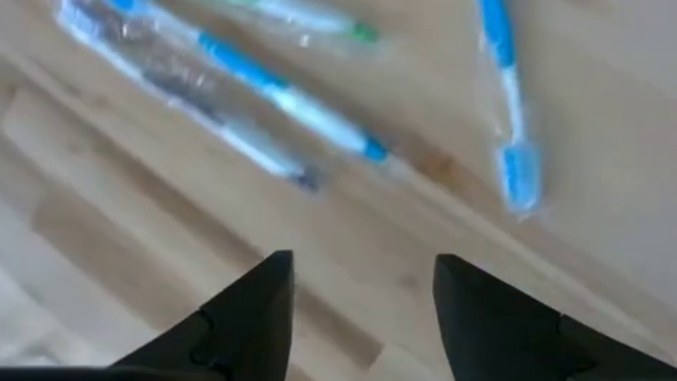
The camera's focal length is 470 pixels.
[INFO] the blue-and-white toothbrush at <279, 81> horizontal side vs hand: Left.
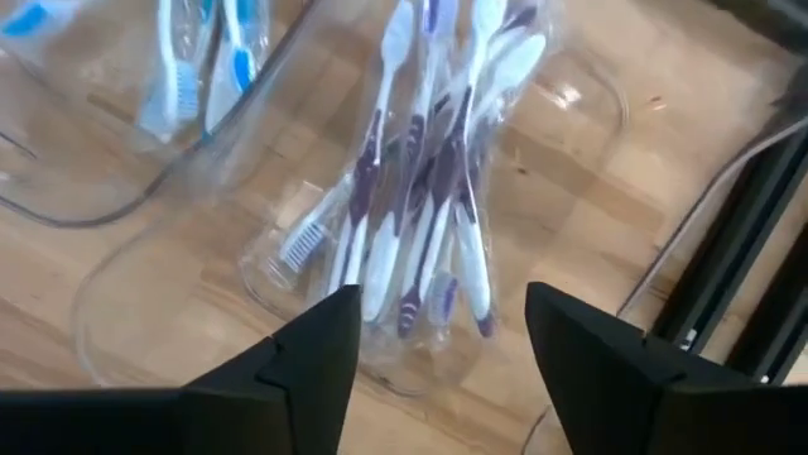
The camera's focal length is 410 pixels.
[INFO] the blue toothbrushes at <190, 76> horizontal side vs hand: Left.
